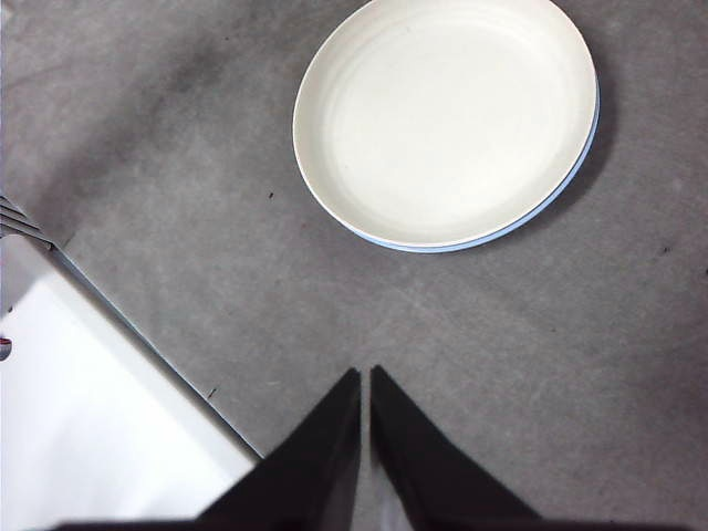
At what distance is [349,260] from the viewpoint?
1.192 feet

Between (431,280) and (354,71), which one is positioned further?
(354,71)

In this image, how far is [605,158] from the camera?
321 millimetres

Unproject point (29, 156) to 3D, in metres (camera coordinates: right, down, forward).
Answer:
(-0.348, -0.112, 0.522)

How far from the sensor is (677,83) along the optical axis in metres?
0.319

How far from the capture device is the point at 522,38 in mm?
350

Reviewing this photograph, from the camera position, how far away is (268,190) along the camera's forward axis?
40.5cm

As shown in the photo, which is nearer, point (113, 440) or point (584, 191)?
point (584, 191)

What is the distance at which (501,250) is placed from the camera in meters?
0.326

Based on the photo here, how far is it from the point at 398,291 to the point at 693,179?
191 millimetres

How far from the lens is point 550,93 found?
33.3 centimetres

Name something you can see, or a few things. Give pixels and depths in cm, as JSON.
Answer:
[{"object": "blue plate", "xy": [575, 166], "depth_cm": 29.7}, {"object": "bench", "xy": [165, 166], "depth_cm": 45.1}, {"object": "white plate", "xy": [449, 116], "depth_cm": 36.1}, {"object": "white panel", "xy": [100, 420], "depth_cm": 39.1}]

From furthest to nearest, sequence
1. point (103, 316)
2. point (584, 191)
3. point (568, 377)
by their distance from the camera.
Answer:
point (103, 316)
point (584, 191)
point (568, 377)

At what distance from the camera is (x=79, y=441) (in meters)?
0.392

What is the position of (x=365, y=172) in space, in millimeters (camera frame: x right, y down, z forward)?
(2, -68, 367)

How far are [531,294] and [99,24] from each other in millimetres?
538

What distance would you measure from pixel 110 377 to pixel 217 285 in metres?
0.114

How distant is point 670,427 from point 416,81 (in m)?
0.280
